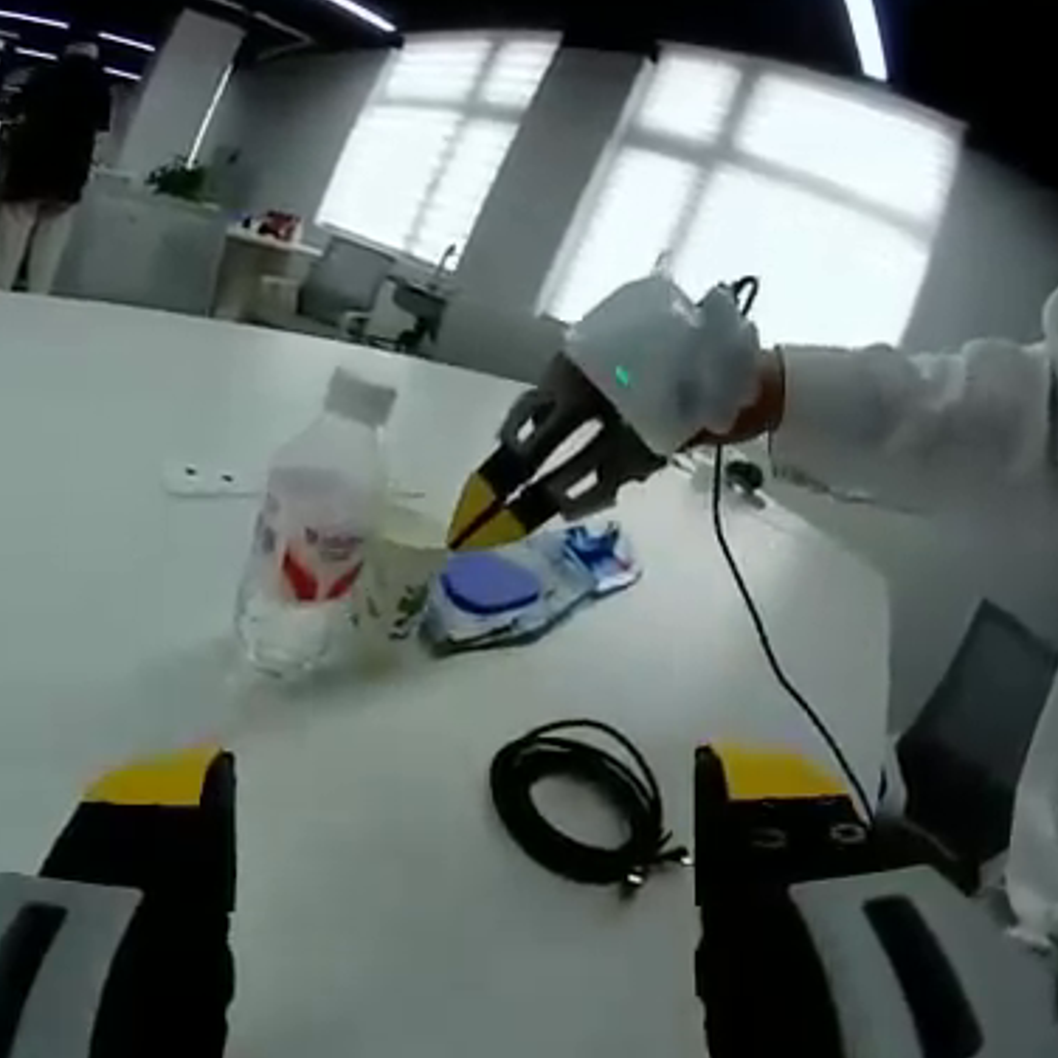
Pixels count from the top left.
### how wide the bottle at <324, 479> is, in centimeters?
5.4 cm

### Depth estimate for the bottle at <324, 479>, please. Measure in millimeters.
270 mm

